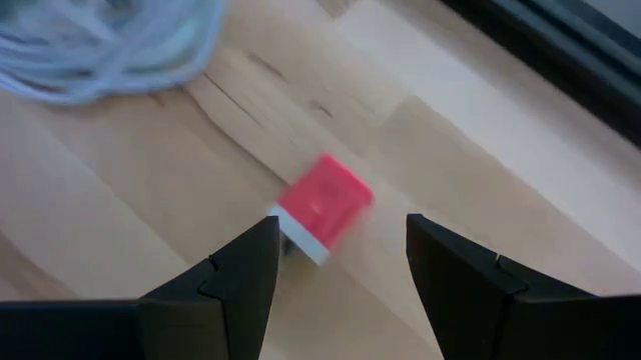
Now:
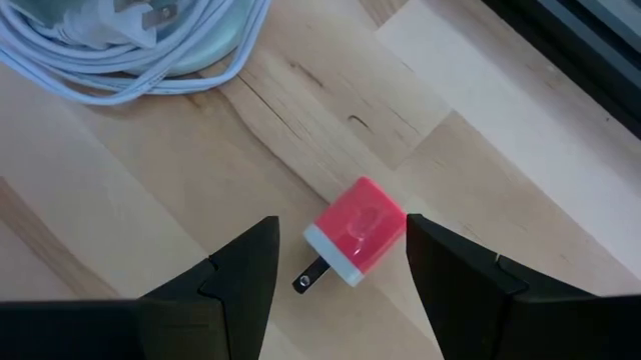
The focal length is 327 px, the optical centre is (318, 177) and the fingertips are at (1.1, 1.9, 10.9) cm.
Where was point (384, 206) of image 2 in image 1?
[350, 186]
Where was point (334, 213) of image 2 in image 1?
[297, 193]
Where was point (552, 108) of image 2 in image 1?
[509, 90]
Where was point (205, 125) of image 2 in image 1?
[168, 121]
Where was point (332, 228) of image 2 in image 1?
[296, 208]
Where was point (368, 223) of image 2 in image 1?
[334, 202]
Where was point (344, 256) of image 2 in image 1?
[310, 235]
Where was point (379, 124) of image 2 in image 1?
[339, 110]
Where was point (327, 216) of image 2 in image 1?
[290, 197]
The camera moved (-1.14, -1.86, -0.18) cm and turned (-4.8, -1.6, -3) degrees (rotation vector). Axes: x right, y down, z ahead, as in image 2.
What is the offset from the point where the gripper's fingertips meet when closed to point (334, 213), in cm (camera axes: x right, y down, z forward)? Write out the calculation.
Same point in image 1: (297, 193)
Lens distortion: small
Without the rotation = (297, 193) rotated by (4.8, 1.6, 3) degrees = (306, 165)
Shift in y = 165 - 213 = -48 px
Pixels from centre = 165 - 177 = -12 px
Depth = (focal length × move down - pixels from centre × move ahead) / shift = (327 × (-1.86) - (-12) × (-0.18)) / (-48) = (-608.22 - 2.16) / (-48) = -610.38 / (-48) = 12.7 cm
Right of the camera = (x - centre x) × depth / focal length = (334 - 318) × 12.7 / 327 = 0.6 cm
Down from the camera = (y - centre y) × depth / focal length = (213 - 177) × 12.7 / 327 = 1.4 cm
From the fingertips = (right, down, depth) - fingertips = (0.6, 1.4, 12.7) - (1.1, 1.9, 10.9) = (-0.5, -0.5, 1.8) cm
Between the fingers? no
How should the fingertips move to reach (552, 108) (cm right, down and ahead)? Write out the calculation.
Same point in image 1: (509, 90)
Lens distortion: small
Without the rotation = (509, 90) rotated by (4.8, 1.6, 3) degrees = (532, 69)
Shift in y = 69 - 108 = -39 px
Pixels from centre = 69 - 177 = -108 px
Depth = (focal length × move down - pixels from centre × move ahead) / shift = (327 × (-1.86) - (-108) × (-0.18)) / (-39) = (-608.22 - 19.44) / (-39) = -627.66 / (-39) = 16.1 cm
Right of the camera ≈ 11.7 cm
Down from the camera ≈ -3.4 cm
From the fingertips = (right, down, depth) - fingertips = (11.7, -3.4, 16.1) - (1.1, 1.9, 10.9) = (10.6, -5.3, 5.2) cm
Between the fingers? no
